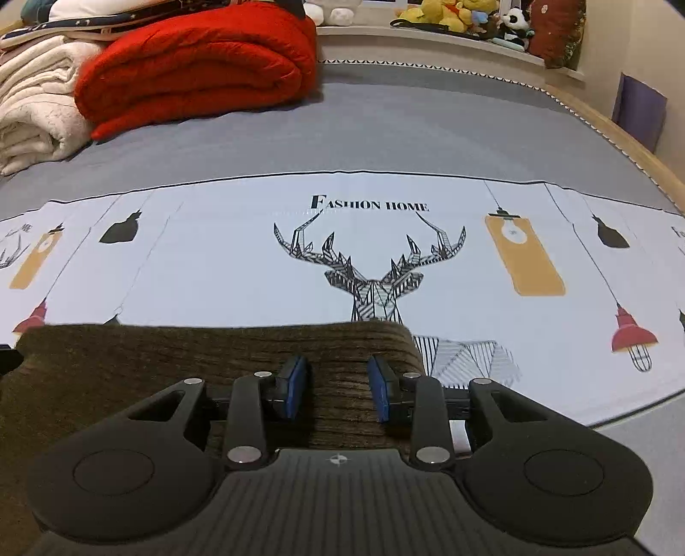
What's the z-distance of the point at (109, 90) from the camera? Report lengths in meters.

0.507 m

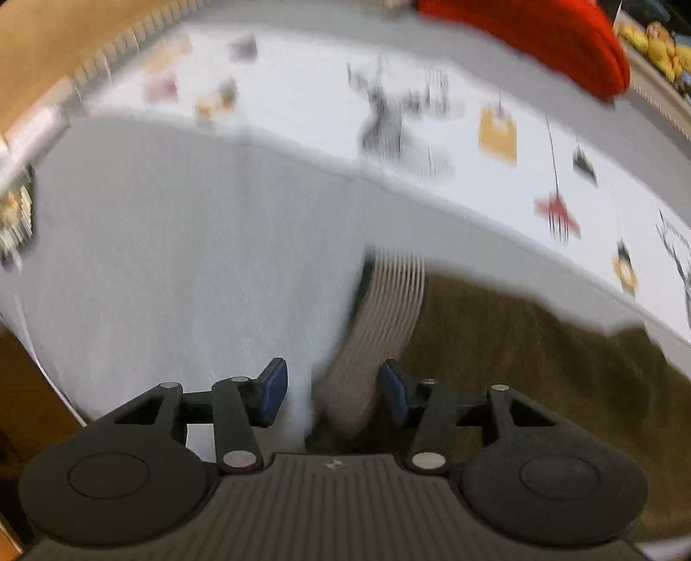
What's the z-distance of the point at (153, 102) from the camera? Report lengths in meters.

0.393 m

